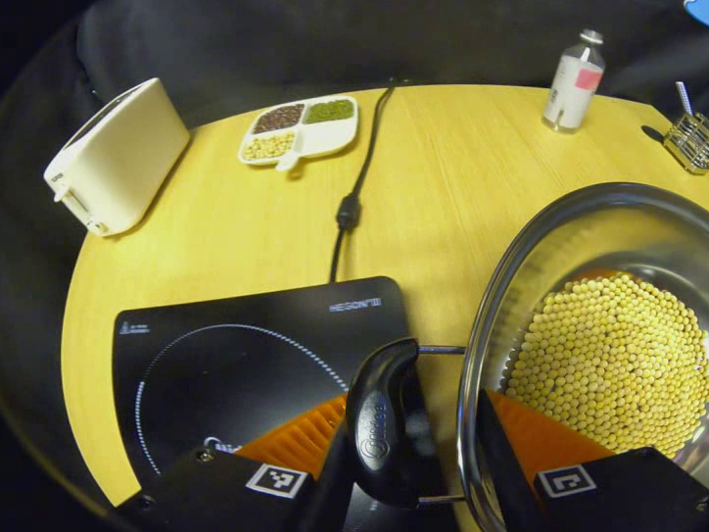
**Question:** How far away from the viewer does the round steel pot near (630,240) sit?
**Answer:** 14.7 centimetres

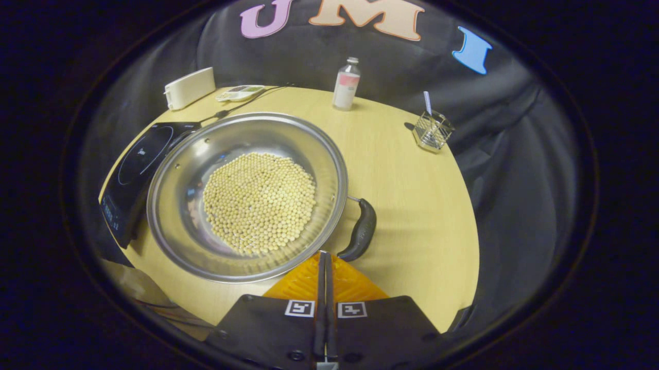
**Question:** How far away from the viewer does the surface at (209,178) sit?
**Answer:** 21.7 centimetres

